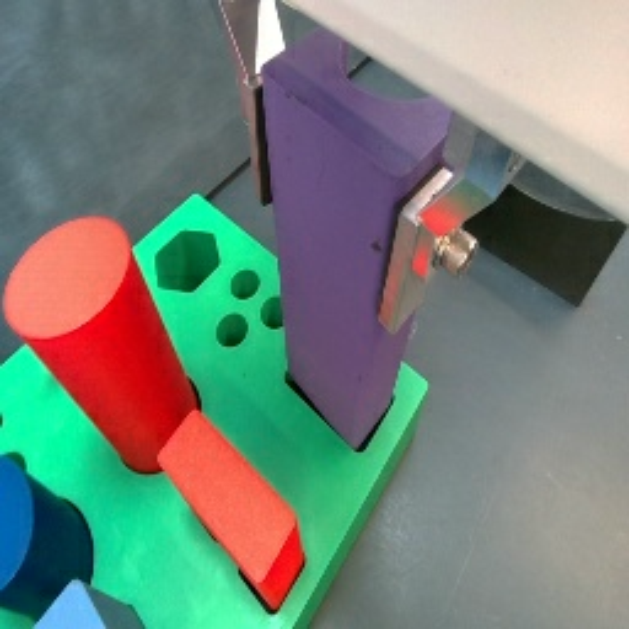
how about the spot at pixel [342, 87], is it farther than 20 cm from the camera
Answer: no
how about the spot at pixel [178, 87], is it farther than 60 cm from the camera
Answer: no
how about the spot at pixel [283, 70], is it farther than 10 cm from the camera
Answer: yes
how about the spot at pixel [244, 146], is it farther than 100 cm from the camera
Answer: no
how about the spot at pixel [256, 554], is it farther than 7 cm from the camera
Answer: yes
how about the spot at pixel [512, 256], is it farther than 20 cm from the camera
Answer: yes
